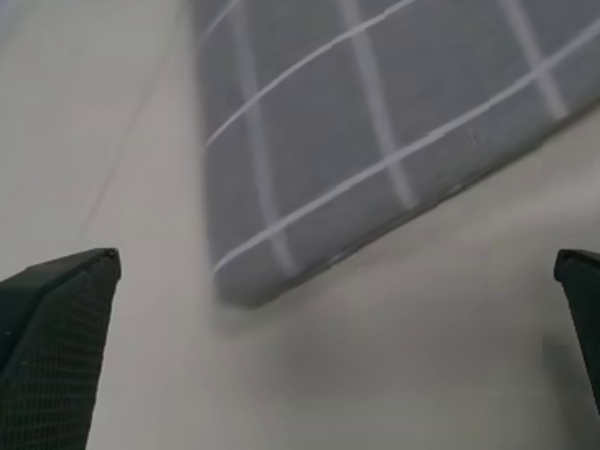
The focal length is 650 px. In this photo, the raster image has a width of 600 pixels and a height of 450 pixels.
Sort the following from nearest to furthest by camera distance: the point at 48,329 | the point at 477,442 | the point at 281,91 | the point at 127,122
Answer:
1. the point at 48,329
2. the point at 477,442
3. the point at 281,91
4. the point at 127,122

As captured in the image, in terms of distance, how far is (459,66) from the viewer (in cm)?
13.6

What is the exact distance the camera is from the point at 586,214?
0.375 ft

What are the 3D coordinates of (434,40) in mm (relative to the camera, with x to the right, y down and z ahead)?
(29, -41, 143)

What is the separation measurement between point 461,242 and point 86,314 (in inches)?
2.92

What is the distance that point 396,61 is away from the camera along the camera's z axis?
0.149 meters

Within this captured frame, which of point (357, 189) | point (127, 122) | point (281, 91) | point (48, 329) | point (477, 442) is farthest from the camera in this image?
point (127, 122)

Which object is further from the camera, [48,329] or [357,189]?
[357,189]

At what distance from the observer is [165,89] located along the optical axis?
0.258m

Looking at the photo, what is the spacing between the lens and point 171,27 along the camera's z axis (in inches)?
11.16

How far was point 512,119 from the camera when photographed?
4.89 inches

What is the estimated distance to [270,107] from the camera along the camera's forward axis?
17.4 centimetres

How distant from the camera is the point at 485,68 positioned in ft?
0.429

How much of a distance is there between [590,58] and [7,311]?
0.104 metres

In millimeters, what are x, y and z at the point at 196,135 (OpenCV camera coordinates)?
(-35, -30, 219)

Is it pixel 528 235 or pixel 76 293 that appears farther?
pixel 528 235

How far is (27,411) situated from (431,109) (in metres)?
0.099

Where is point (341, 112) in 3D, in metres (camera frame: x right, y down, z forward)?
(0.009, -0.027, 0.154)

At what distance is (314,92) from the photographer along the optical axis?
16.3cm

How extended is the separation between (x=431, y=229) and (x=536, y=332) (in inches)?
1.29

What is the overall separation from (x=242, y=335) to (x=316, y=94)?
0.063 metres

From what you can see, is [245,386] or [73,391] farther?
[245,386]

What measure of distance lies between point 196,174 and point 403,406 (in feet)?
0.364
